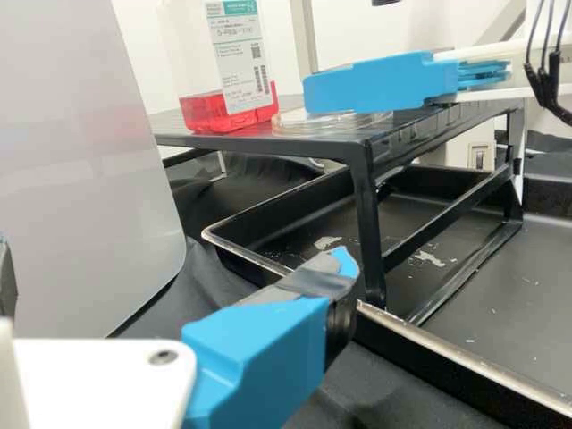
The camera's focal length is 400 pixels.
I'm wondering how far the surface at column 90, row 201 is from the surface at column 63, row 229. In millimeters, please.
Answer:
approx 30 millimeters
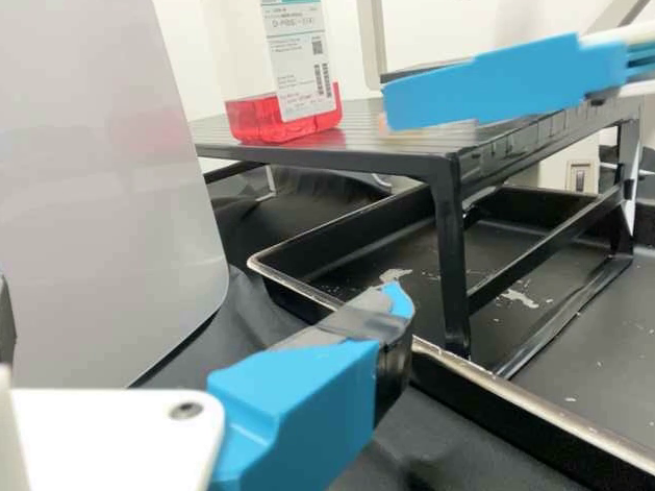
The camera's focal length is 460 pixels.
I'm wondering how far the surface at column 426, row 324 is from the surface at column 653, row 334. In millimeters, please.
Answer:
approx 144 millimeters
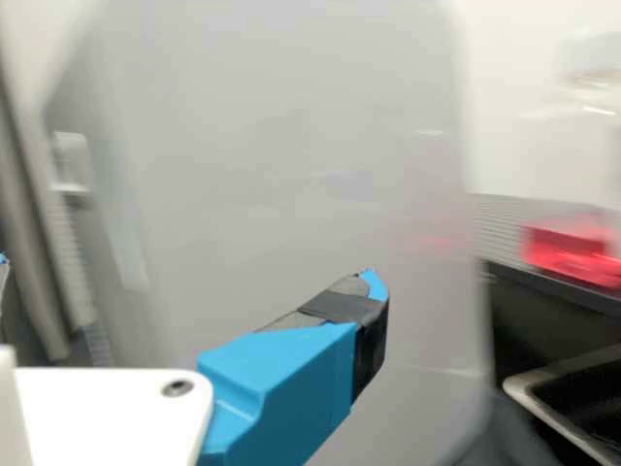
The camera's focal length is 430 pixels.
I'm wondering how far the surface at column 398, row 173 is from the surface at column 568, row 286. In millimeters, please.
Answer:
approx 131 millimeters
